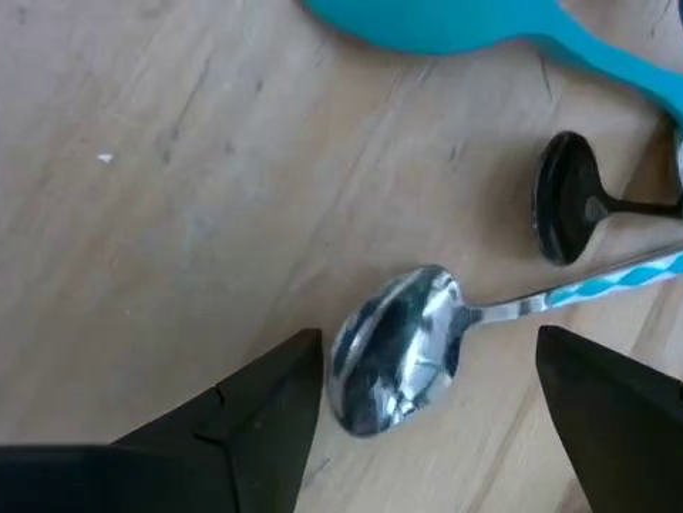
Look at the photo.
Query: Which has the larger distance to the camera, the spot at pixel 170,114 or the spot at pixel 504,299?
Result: Of the pair the spot at pixel 170,114 and the spot at pixel 504,299, the one farther out is the spot at pixel 504,299.
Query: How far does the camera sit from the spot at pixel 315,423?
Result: From the lens, the spot at pixel 315,423 is about 9.9 centimeters away.
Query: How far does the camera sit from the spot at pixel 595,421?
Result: From the viewpoint of this photo, the spot at pixel 595,421 is 7.7 centimeters away.
